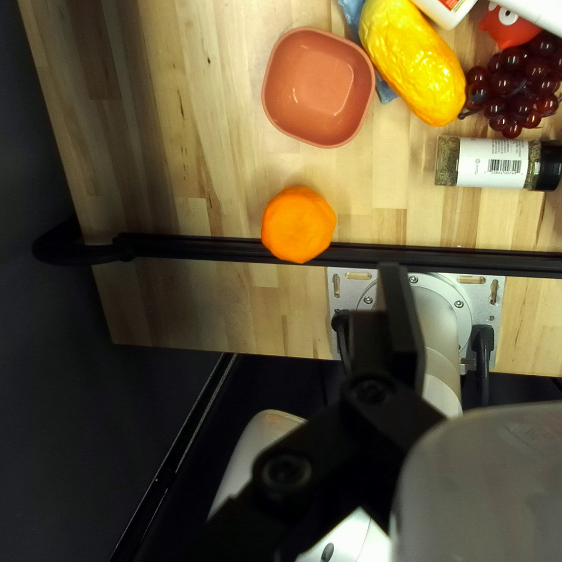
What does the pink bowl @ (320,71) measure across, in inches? 4
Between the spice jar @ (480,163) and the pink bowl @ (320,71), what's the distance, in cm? 16
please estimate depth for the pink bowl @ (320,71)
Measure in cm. 49
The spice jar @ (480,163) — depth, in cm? 47
